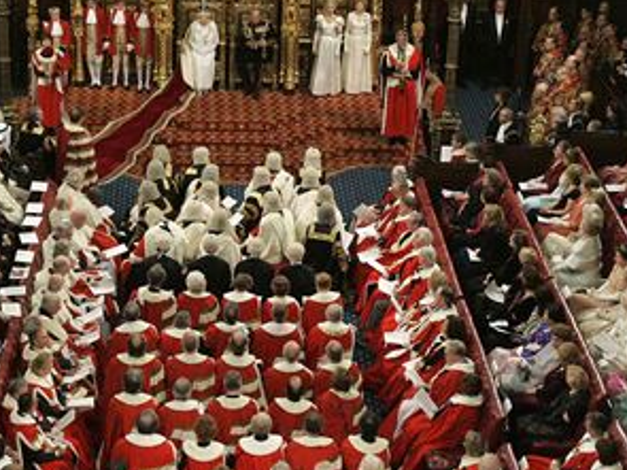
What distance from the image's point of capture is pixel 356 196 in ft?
79.7

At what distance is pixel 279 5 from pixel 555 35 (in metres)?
4.58

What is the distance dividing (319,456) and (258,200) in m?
5.64

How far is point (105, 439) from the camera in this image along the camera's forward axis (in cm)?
1659

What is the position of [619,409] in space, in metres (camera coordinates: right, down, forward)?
(2.97, 1.69, 16.65)

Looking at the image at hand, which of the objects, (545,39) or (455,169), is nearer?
(455,169)

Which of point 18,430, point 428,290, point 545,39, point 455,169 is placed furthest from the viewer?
point 545,39

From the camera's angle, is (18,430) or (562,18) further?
(562,18)

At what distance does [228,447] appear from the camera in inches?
647

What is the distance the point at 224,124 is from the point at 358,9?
308 cm

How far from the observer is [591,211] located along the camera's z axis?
1971 cm

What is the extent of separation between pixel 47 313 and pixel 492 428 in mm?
4848

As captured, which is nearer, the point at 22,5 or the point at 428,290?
the point at 428,290

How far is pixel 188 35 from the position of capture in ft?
88.8

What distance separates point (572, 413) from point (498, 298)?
302 cm

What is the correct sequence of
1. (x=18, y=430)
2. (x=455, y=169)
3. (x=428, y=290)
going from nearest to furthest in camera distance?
1. (x=18, y=430)
2. (x=428, y=290)
3. (x=455, y=169)

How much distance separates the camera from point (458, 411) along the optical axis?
653 inches

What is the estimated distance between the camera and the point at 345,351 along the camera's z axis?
59.2 ft

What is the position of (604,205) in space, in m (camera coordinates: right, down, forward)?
(3.46, -0.35, 20.36)

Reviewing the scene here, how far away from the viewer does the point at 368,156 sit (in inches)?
1008

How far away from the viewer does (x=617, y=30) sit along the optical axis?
2757cm

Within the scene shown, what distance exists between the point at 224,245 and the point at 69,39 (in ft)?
29.6

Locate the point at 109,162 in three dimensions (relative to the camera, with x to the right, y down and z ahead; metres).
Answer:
(-3.00, -1.06, 25.00)
